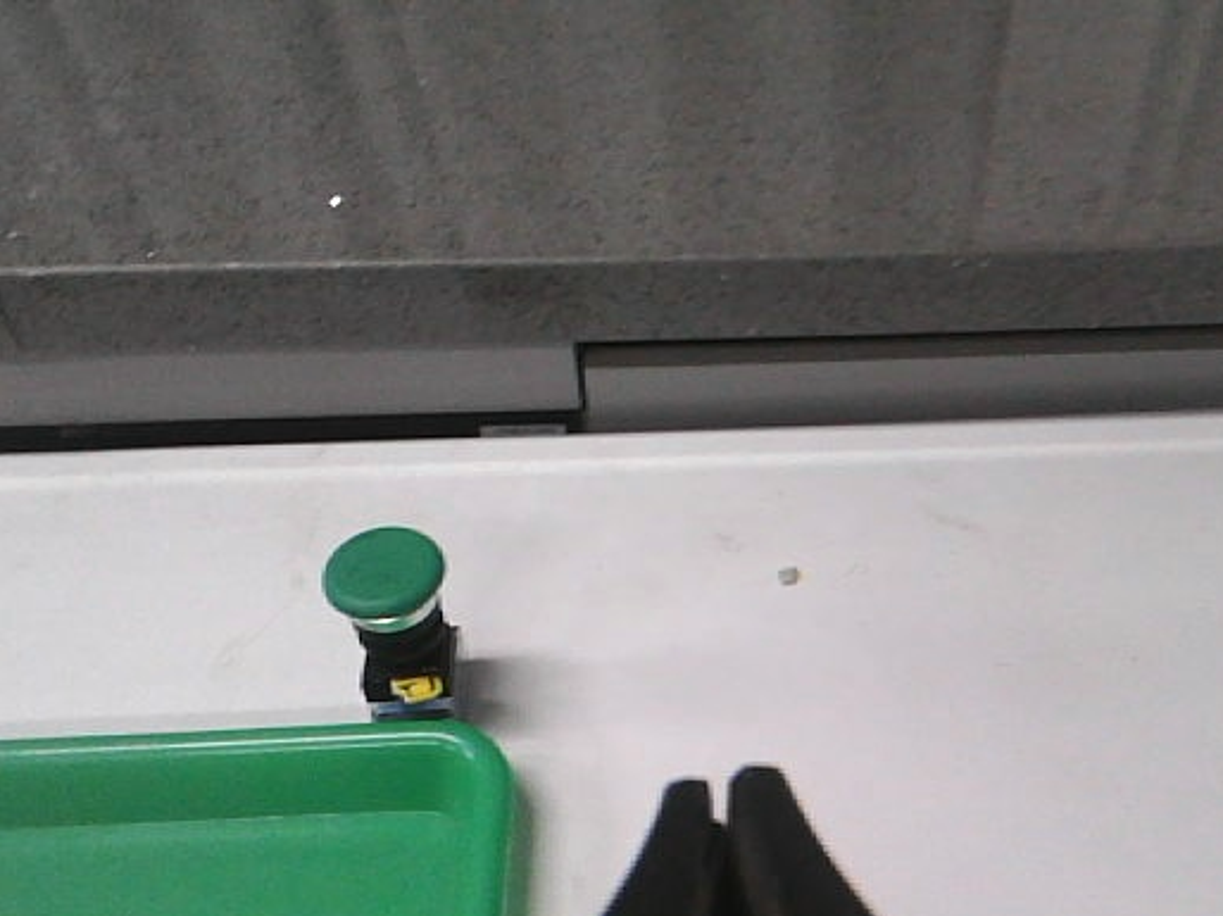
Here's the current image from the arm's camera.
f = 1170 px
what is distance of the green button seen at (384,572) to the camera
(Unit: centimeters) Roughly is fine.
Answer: I'd say 38 cm.
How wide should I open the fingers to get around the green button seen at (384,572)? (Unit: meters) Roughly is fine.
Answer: Something like 0.04 m.
